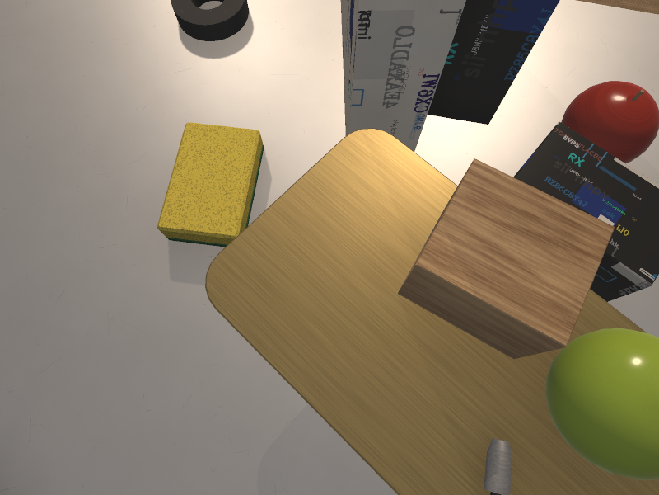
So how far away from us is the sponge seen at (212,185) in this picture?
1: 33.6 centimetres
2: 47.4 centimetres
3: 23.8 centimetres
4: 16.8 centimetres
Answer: 1
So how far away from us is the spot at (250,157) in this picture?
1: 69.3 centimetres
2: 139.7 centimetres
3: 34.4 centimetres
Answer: 3
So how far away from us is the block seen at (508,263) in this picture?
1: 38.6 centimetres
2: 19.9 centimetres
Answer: 2
